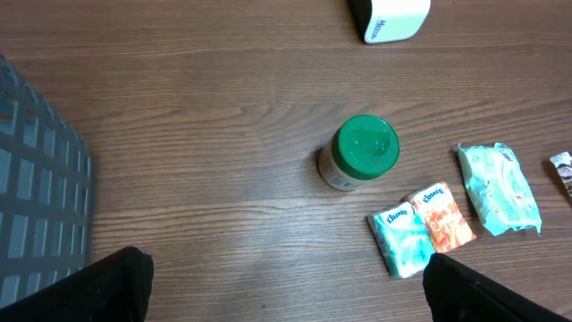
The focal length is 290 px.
Say whether the teal packet near [497, 186] is less than 60 cm from the pincer tips.
=> Yes.
Where's the green cap relative to the claw, left or right?
=> right
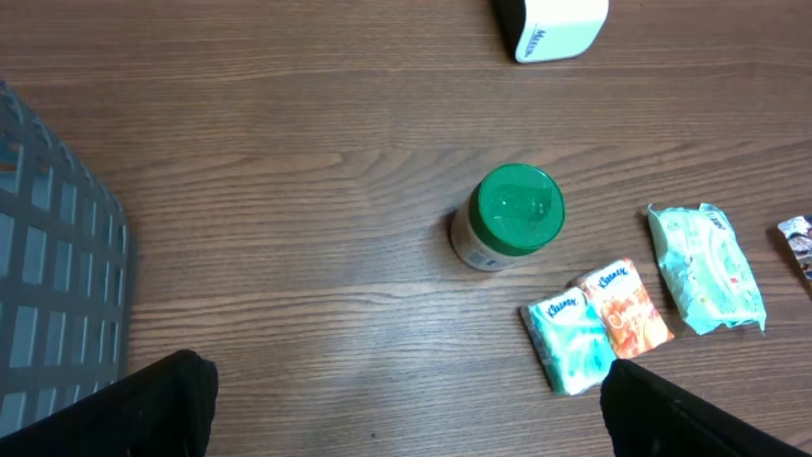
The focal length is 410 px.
Say whether the teal packet near [562, 321] is less than 60 cm from the pincer tips.
=> Yes.
Where's the green cap relative to the claw, left or right?
=> right
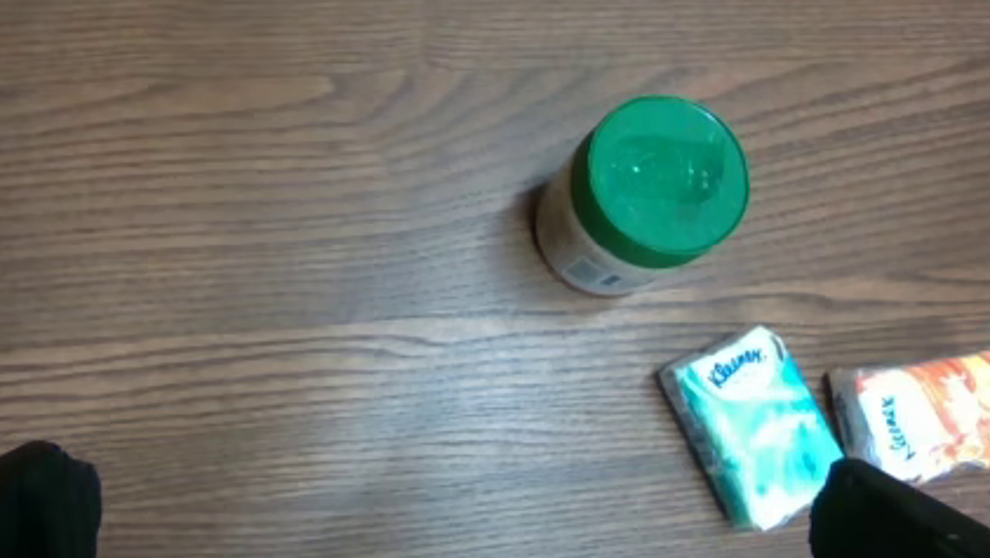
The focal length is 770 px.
Say whether the teal packet is less than 11 cm from the pincer tips.
=> No.
